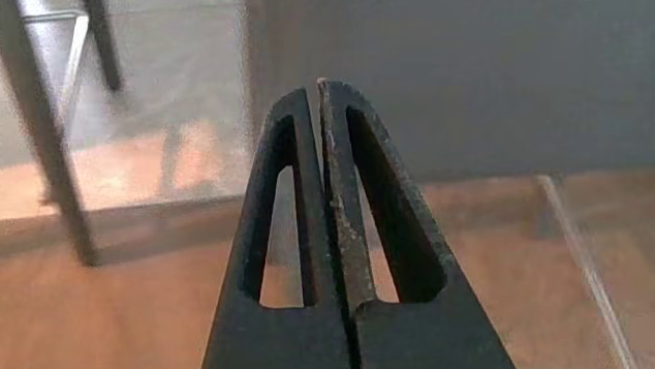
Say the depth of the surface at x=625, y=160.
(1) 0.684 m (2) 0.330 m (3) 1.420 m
(2)
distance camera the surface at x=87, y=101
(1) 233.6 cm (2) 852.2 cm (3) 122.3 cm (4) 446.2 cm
(3)
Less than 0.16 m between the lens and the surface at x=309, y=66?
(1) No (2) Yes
(1)
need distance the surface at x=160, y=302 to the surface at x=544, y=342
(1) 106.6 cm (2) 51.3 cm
(2)
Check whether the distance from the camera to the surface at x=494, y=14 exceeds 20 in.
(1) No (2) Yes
(1)
